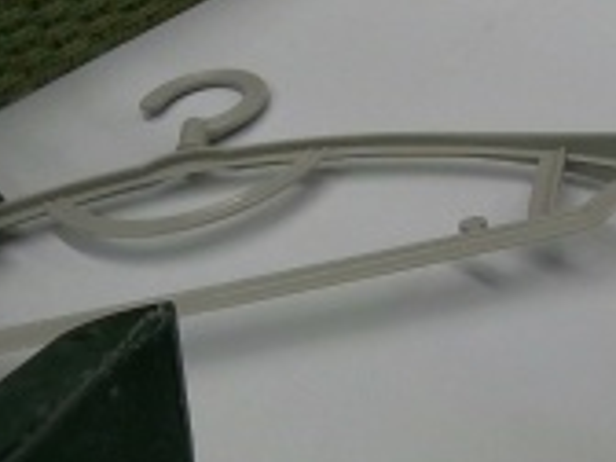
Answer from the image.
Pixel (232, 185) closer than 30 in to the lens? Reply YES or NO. YES
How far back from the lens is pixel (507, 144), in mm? 318 mm
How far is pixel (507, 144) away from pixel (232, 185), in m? 0.121 m
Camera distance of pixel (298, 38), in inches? 17.8 in
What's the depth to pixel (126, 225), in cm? 34.9 cm
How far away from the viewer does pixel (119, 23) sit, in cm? 48.5 cm
